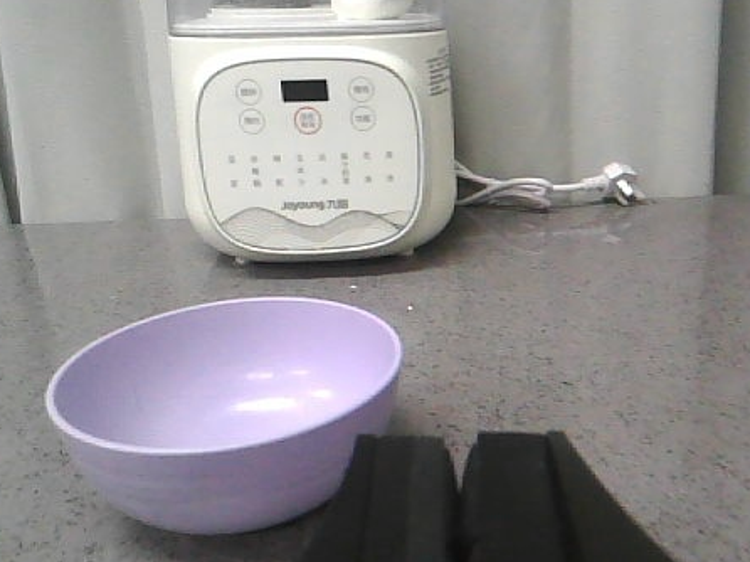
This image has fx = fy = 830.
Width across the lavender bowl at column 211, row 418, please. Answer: It's about 11.4 cm across.
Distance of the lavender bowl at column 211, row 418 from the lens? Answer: I'd estimate 37.3 cm.
